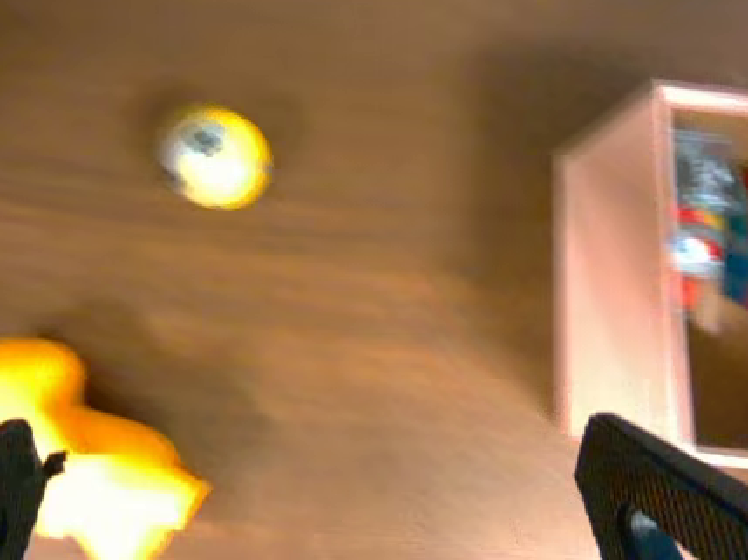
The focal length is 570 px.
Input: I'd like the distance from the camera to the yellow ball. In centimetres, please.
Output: 31.7 cm
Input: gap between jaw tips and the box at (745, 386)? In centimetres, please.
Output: 39.8 cm
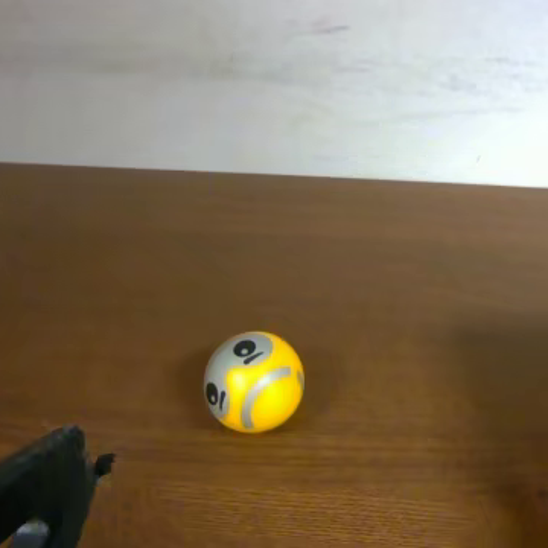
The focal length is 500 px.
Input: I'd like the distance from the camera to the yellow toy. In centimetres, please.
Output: 27.4 cm
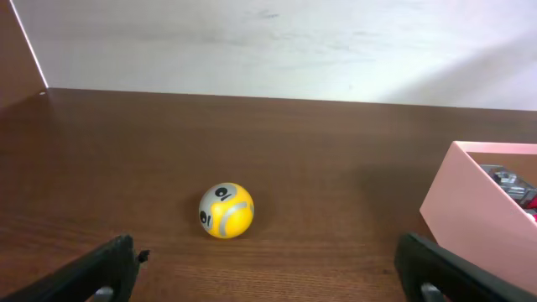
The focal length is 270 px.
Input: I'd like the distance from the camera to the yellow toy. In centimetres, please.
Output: 26.8 cm
